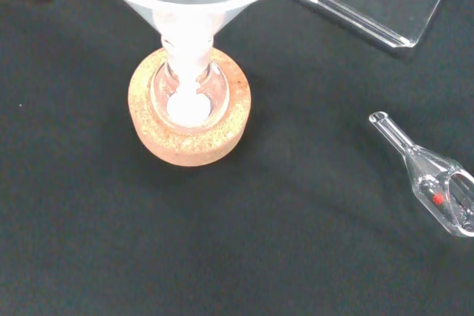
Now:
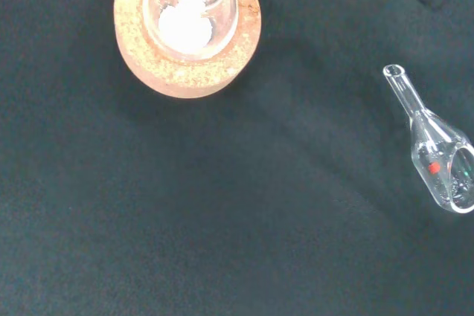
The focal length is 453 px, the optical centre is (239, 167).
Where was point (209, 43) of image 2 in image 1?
[209, 116]
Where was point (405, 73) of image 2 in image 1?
[388, 117]
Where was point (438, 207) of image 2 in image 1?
[449, 234]
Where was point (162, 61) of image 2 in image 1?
[171, 135]
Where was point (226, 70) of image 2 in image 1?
[225, 135]
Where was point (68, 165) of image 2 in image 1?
[100, 236]
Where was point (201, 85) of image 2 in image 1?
[205, 150]
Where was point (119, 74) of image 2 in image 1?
[138, 154]
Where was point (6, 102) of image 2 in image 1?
[47, 190]
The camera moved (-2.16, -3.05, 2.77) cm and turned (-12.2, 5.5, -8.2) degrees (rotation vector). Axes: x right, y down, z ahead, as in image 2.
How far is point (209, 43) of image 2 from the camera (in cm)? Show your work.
Match in image 1: (209, 116)
Lens distortion: small
Corrected for the turn = (209, 116) rotated by (12.2, -5.5, 8.2) degrees = (178, 6)
Shift in y = 6 - 43 = -37 px
Pixels from centre = 6 - 167 = -161 px
Depth = (focal length * move down - pixels from centre * move ahead) / shift = (453 * (-3.05) - (-161) * 2.77) / (-37) = (-1381.65 - (-445.97)) / (-37) = -935.68 / (-37) = 25.3 cm
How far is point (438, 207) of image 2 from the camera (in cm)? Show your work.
Match in image 1: (449, 234)
Lens distortion: small
Corrected for the turn = (449, 234) rotated by (12.2, -5.5, 8.2) degrees = (391, 161)
Shift in x = 391 - 438 = -47 px
Pixels from centre = 391 - 239 = 152 px
Depth = (focal length * move right - pixels from centre * move ahead) / shift = (453 * (-2.16) - 152 * 2.77) / (-47) = (-978.48 - 421.04) / (-47) = -1399.52 / (-47) = 29.8 cm
